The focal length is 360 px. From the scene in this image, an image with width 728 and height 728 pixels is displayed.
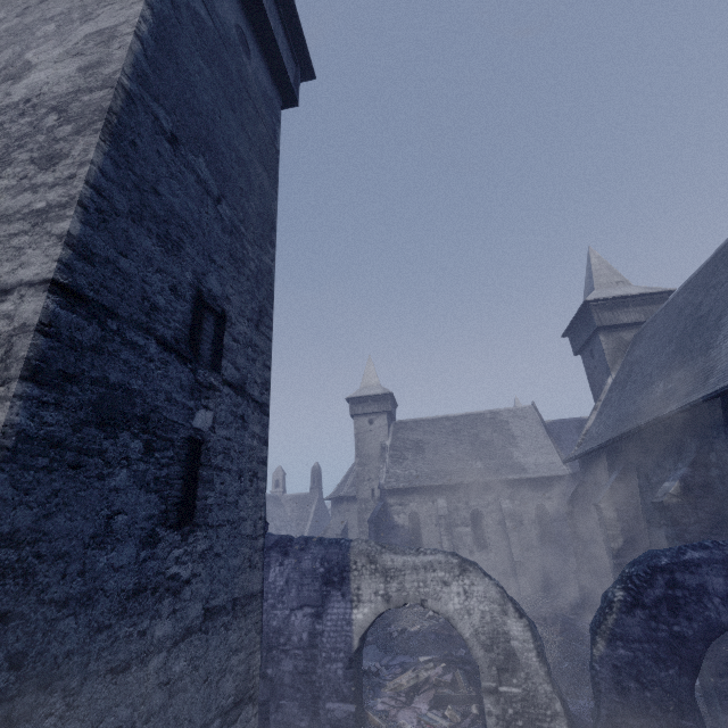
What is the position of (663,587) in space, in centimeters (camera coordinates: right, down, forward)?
(547, 408, 664)

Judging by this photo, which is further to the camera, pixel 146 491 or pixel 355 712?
pixel 355 712

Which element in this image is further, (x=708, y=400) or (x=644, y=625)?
(x=708, y=400)

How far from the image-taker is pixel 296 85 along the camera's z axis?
8422mm

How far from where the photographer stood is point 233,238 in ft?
16.9

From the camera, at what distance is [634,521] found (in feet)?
42.7

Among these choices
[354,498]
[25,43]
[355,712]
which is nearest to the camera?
[25,43]

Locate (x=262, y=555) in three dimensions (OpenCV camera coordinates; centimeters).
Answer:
(-133, 250, 475)

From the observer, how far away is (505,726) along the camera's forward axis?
7383mm

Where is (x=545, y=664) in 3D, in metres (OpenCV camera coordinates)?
(3.78, 6.27, 7.59)

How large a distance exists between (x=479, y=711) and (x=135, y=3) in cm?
1492

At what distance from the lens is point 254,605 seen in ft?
14.5

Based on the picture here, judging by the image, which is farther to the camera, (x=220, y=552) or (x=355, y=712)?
(x=355, y=712)

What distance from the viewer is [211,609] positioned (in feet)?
12.0

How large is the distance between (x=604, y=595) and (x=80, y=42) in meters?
11.8

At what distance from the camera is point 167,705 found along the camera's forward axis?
9.80 ft

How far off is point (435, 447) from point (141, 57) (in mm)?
29086

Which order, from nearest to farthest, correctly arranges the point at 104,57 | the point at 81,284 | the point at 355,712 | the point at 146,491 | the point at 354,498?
the point at 81,284 → the point at 146,491 → the point at 104,57 → the point at 355,712 → the point at 354,498

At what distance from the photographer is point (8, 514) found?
209cm

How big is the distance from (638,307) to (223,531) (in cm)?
2307

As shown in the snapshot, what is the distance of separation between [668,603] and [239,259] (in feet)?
30.8

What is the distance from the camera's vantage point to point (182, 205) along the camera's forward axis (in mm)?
4098

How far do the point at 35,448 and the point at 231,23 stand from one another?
731 cm
